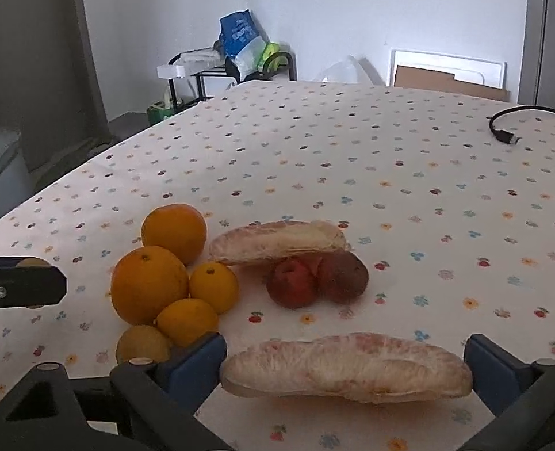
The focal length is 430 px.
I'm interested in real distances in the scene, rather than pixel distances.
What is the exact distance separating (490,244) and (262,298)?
0.435ft

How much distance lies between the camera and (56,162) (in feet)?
7.956

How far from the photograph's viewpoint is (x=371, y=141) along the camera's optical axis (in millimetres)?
357

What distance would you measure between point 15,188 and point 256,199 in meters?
1.449

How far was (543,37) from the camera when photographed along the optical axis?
4.000ft

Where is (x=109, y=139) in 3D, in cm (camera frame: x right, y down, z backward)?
(-106.6, -53.3, -252.1)

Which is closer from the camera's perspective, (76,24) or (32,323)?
(32,323)

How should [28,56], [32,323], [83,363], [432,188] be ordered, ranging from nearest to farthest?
[83,363] → [32,323] → [432,188] → [28,56]

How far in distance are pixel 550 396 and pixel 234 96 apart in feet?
1.671

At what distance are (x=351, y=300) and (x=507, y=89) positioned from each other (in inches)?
61.53

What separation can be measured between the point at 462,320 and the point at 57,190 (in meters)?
0.355

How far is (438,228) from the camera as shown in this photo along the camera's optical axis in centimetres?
24.6

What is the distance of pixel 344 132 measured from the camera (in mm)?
383

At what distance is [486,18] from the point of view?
1324 millimetres

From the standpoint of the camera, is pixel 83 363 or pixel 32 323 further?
pixel 32 323

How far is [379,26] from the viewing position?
1.578 meters

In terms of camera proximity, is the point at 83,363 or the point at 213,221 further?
the point at 213,221

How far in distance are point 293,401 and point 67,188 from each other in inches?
11.93

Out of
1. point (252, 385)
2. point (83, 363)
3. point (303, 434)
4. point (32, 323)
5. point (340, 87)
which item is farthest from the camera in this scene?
point (340, 87)

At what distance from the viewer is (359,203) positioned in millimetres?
280

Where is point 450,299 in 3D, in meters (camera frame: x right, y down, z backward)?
(0.084, 0.036, -0.196)

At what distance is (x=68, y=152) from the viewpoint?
2501 mm

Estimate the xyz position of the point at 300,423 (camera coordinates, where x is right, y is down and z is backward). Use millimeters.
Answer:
(7, 76, -154)
